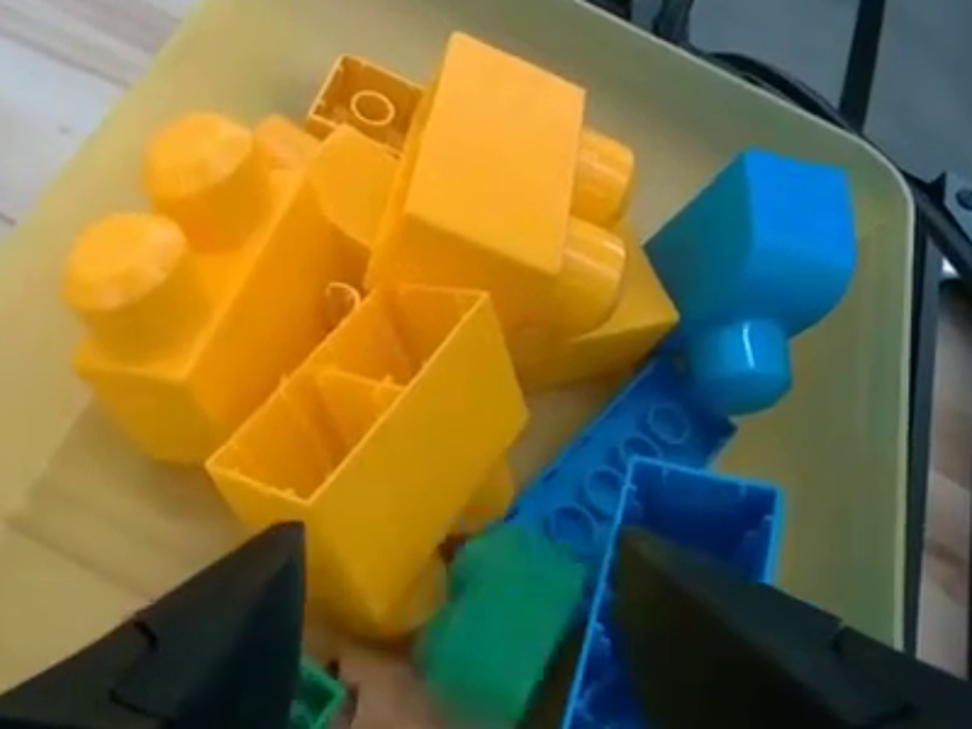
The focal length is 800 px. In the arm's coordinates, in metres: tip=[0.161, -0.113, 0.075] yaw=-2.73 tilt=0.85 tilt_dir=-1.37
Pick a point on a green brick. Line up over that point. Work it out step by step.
Green brick: at (486, 622)
Spot straight below the gripper: (363, 653)
Offset right in the picture ≈ 0.023 m
Offset up in the picture ≈ 0.004 m
Picture right, in the arm's axes = (cos(yaw), sin(yaw)) = (cos(-2.73), sin(-2.73)) = (-0.916, -0.400)
Picture up, in the arm's axes = (-sin(yaw), cos(yaw)) = (0.400, -0.916)
Move = offset right * picture right + offset up * picture up = 0.023 * (-0.916, -0.400) + 0.004 * (0.400, -0.916) = (-0.019, -0.013) m
Target = tip + move = (0.161, -0.113) + (-0.019, -0.013) = (0.142, -0.126) m
Distance to move = sqrt((-0.019)^2 + (-0.013)^2) = 0.023 m
Already lined up (within 0.02 m)? 0.023 >= 0.02, so no
